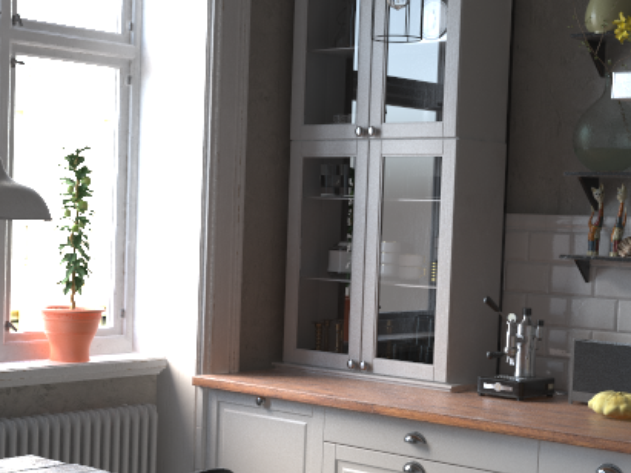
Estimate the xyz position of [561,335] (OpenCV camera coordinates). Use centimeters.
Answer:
(92, 37, 514)

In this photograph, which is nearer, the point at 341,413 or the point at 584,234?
the point at 341,413

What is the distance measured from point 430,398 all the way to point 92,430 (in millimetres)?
1270

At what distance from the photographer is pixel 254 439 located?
5.04 metres

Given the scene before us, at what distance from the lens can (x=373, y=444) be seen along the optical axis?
468 centimetres

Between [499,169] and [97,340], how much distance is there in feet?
5.58

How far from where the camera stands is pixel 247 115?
543 centimetres

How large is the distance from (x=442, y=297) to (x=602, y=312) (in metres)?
0.58

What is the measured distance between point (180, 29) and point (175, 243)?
83 centimetres

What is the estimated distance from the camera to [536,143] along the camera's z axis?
17.3 ft

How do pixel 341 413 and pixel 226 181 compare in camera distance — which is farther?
pixel 226 181

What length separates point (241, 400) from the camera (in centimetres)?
508

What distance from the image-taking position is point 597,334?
16.6 feet

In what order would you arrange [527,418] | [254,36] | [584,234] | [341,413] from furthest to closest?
[254,36]
[584,234]
[341,413]
[527,418]

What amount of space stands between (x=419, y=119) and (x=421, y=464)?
1337 millimetres

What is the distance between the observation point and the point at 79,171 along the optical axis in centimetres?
508

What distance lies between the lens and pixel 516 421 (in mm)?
4336

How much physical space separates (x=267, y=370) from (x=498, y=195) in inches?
45.0

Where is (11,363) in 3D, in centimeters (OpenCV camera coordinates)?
(-112, 47, 493)

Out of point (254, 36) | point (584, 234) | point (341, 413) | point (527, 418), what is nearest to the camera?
point (527, 418)

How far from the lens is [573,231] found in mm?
5123

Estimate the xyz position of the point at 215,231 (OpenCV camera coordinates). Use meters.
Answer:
(-0.39, -0.02, 5.26)
